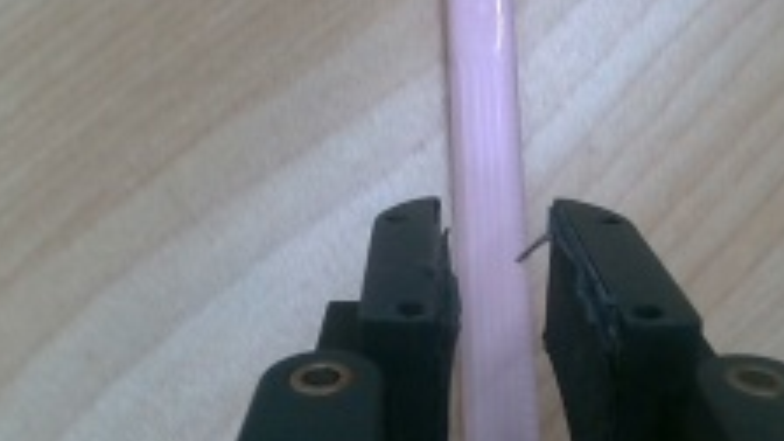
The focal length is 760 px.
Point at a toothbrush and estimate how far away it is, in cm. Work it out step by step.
Position in the image: (495, 407)
Edge pixels: (451, 205), (521, 201)
Apparent size = sqrt((521 - 451)^2 + (205 - 201)^2) = 70 px
Actual size: about 1.3 cm
Depth = focal length * actual size / apparent size = 760 * 1.3 / 70 = 14.1 cm
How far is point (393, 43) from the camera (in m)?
0.145
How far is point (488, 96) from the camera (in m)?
0.140
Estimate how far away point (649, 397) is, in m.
0.081
